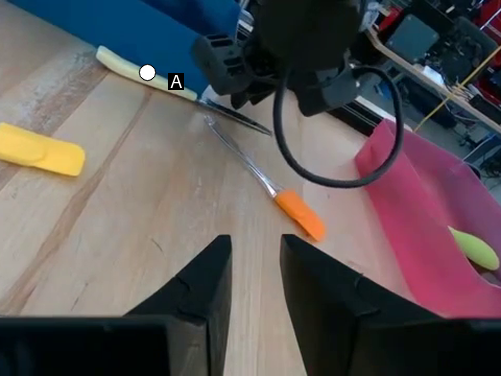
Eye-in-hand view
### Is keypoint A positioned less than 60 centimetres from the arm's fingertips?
Yes.

